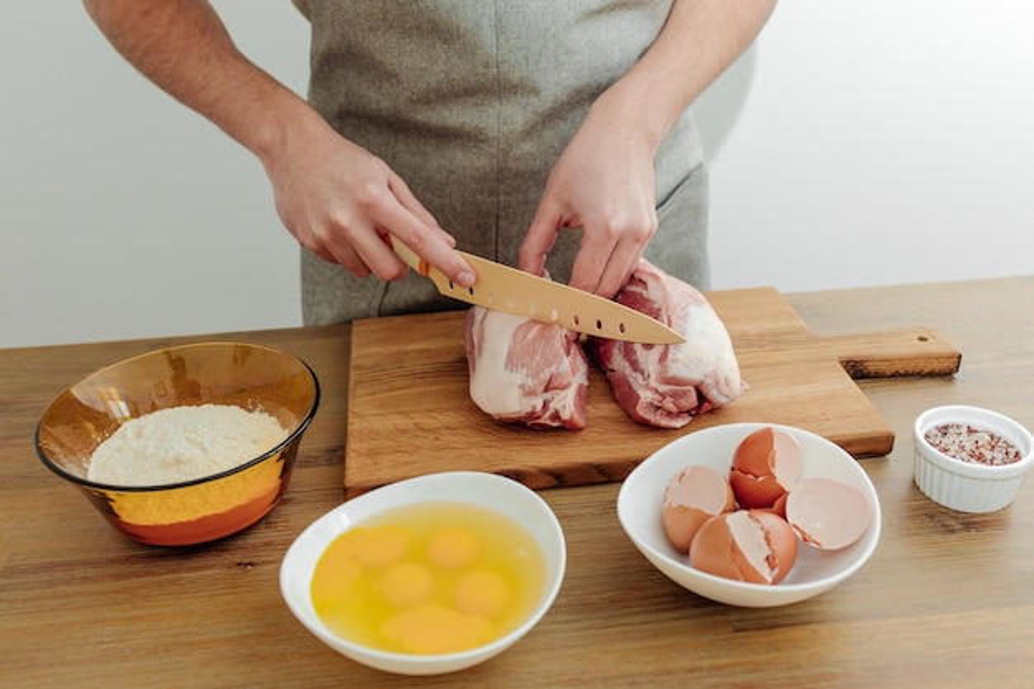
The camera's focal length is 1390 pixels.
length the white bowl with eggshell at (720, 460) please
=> Looks like 15.9 cm.
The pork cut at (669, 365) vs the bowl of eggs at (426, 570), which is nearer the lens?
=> The bowl of eggs is nearer the lens.
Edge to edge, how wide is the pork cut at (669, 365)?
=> 11.6 cm, roughly.
